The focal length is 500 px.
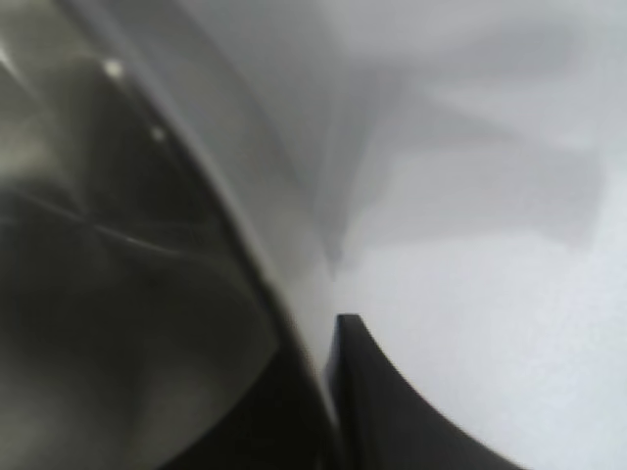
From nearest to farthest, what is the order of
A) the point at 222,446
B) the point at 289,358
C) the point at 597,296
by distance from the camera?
the point at 222,446, the point at 289,358, the point at 597,296

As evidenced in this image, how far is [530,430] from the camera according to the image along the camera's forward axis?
13.7 centimetres

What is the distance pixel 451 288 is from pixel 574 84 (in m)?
0.054

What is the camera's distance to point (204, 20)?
0.383ft

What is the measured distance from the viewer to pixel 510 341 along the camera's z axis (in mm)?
130

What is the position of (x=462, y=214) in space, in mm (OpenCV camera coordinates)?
(35, -2, 121)

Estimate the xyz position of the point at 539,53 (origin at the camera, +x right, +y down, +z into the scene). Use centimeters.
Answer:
(4.7, -3.6, 10.7)

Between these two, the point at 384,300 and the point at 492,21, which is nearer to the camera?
the point at 492,21

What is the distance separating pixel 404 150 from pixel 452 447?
0.229ft

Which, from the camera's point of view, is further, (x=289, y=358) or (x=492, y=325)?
(x=492, y=325)

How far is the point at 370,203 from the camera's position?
12.4 cm

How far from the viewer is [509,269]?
0.124m

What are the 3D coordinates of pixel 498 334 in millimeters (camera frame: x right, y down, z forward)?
(47, 28, 130)

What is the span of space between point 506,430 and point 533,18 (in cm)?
10.5

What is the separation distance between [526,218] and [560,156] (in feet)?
0.052

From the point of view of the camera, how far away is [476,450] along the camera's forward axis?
2.60 inches

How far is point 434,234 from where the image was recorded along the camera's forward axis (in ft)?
0.407

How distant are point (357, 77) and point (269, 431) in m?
0.078

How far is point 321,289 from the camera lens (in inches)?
5.30

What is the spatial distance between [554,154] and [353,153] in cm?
4.5

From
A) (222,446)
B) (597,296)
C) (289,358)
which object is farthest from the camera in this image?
(597,296)

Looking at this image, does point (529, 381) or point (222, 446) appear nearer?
point (222, 446)

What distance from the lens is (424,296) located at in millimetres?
130
